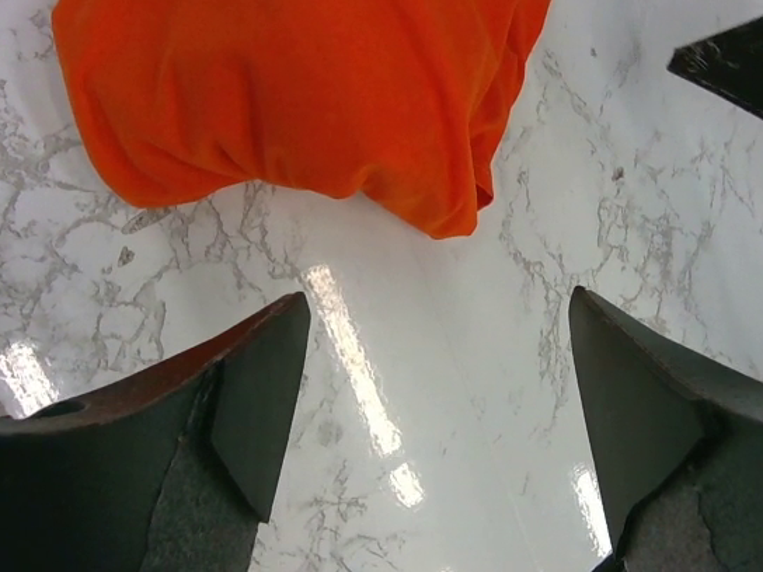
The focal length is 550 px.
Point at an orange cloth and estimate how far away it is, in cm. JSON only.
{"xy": [333, 46], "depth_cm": 20.8}
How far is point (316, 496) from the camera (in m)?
0.27
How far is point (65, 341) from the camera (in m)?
0.23
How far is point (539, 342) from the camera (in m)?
0.34
